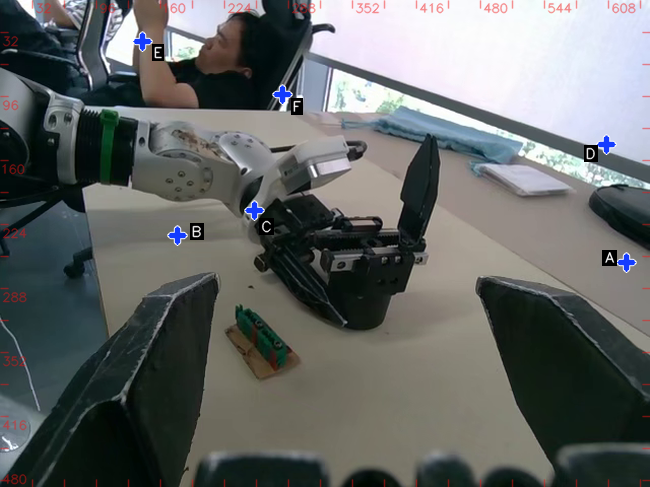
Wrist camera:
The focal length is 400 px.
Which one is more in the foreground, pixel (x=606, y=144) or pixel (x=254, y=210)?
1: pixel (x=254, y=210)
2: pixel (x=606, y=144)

1

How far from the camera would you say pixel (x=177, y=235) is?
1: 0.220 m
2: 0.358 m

2

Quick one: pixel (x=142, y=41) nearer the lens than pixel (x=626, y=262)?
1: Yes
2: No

2

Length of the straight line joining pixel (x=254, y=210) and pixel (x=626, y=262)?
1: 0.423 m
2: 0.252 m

1

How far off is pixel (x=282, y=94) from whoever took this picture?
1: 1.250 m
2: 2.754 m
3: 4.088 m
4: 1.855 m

1

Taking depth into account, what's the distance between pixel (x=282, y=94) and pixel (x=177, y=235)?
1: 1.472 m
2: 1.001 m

2

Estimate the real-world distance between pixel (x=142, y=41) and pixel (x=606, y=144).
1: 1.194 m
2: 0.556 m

1

